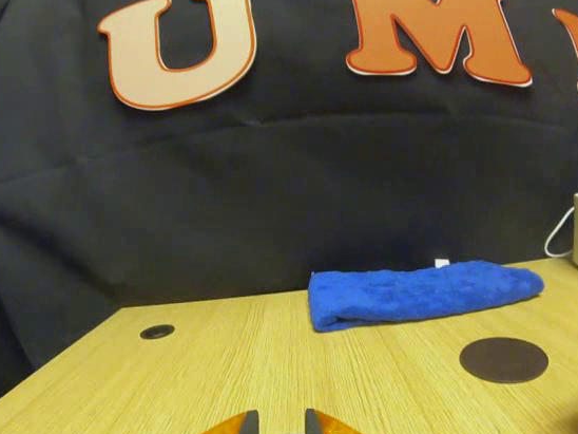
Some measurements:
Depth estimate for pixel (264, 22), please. 495mm.
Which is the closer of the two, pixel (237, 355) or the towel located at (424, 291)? Pixel (237, 355).
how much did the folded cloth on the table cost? can't tell from the photo
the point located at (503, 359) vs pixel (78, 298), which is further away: Pixel (78, 298).
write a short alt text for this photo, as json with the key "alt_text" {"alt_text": "a folded blue towel on a light wooden table, with a black cloth backdrop and large decorative letters behind it"}
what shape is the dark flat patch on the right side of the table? it looks round, like a flat disc.
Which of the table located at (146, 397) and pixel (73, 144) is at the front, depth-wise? The table located at (146, 397).
